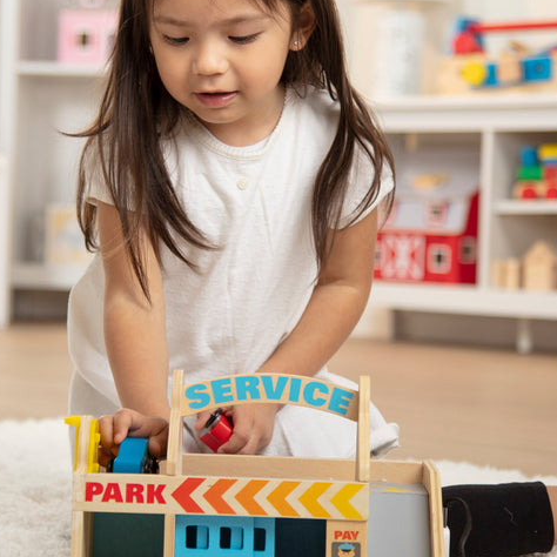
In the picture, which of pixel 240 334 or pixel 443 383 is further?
pixel 443 383

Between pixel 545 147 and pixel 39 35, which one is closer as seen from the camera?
pixel 545 147

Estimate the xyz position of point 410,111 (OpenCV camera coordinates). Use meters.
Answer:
(0.32, -0.40, 2.85)

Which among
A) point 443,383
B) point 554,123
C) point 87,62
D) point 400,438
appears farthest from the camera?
point 87,62

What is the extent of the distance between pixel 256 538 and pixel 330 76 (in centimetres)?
44

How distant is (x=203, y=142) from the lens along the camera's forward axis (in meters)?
1.00

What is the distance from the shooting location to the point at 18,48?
322cm

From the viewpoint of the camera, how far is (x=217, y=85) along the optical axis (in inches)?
34.5

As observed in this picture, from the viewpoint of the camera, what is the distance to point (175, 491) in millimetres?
705

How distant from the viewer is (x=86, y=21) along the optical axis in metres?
3.28

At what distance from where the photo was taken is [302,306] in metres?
1.05

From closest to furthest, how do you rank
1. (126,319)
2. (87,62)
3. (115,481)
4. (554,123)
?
(115,481)
(126,319)
(554,123)
(87,62)

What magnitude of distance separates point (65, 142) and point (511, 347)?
1400mm

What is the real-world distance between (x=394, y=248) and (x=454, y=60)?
0.49 meters

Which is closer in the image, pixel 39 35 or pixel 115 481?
pixel 115 481

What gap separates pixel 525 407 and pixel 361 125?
920mm

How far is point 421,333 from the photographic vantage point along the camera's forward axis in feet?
10.5

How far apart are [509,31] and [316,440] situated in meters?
2.17

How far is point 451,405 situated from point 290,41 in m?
0.95

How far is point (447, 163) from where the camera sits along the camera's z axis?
121 inches

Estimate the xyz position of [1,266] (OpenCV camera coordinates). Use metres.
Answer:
(-0.71, -0.03, 3.10)

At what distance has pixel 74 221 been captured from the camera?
322cm

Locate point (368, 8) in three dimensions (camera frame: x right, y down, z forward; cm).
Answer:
(25, -74, 324)
